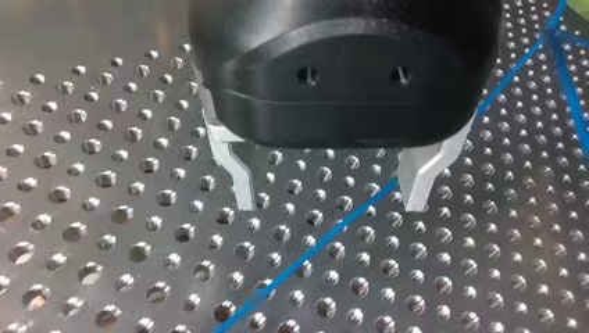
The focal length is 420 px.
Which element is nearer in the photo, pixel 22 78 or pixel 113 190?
pixel 113 190

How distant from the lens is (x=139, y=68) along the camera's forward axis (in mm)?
238

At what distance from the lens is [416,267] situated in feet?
0.693

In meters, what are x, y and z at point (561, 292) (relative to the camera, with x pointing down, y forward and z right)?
(0.060, 0.225, 0.140)

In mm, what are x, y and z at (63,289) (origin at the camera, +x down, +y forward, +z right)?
(43, 167, -93)

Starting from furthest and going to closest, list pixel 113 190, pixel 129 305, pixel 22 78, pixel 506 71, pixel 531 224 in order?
pixel 506 71 → pixel 531 224 → pixel 22 78 → pixel 113 190 → pixel 129 305

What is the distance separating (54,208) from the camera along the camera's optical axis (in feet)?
0.601

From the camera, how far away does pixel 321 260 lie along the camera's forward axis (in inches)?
7.91

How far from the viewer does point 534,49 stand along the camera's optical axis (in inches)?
13.82

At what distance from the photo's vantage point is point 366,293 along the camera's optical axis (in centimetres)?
19.8

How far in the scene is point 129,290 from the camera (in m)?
0.173

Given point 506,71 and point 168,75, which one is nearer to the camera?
point 168,75

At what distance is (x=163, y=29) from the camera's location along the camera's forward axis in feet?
0.843

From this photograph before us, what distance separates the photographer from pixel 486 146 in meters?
0.273

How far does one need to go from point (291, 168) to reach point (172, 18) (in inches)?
4.97

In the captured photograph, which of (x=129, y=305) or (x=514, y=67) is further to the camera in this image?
(x=514, y=67)

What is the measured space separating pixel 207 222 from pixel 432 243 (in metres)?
0.116

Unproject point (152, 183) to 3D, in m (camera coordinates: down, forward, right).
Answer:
(0.002, 0.201, -0.070)

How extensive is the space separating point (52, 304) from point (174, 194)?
0.066 m

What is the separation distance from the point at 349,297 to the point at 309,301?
0.77 inches

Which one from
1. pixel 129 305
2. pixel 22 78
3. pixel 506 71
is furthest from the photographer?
pixel 506 71

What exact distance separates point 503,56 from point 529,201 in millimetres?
138

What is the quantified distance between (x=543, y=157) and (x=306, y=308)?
0.197 metres
